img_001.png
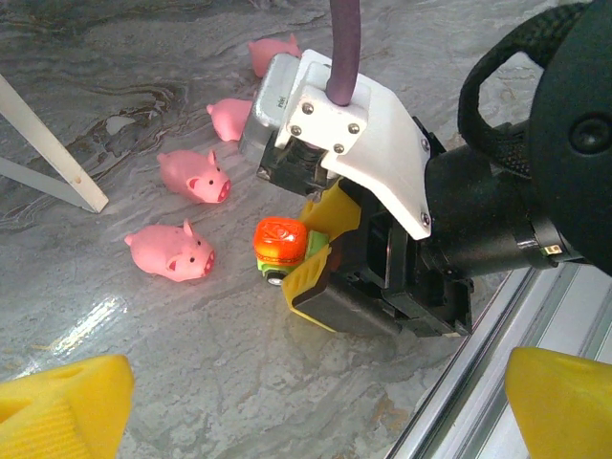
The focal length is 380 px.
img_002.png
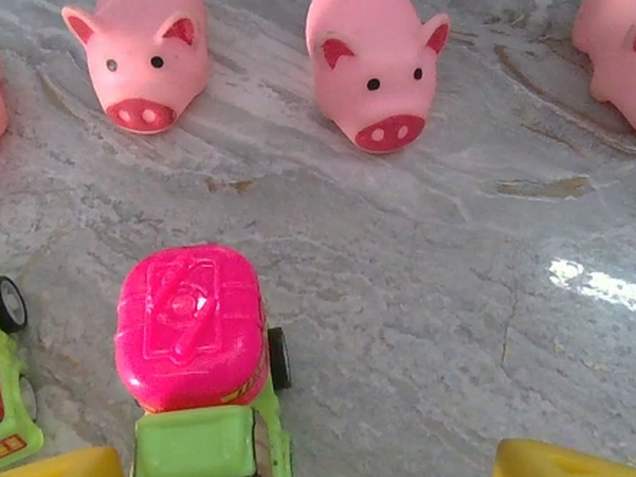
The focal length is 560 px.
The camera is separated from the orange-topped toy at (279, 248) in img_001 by 8.1 in.
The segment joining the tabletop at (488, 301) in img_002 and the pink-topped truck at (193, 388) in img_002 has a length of 2.9 in.
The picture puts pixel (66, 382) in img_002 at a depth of 4.8 in.
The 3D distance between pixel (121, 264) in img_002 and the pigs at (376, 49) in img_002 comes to 3.1 in.
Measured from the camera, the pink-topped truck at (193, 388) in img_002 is 3.5 in away.
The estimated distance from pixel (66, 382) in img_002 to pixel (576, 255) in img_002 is 4.8 in.
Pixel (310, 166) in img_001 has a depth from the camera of 4.8 in.
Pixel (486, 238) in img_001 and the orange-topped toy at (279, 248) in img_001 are 4.1 in apart.
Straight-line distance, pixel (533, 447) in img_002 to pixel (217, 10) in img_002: 6.0 in.
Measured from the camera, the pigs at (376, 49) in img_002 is 5.2 in away.
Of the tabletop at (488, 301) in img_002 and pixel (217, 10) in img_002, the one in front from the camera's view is the tabletop at (488, 301) in img_002.
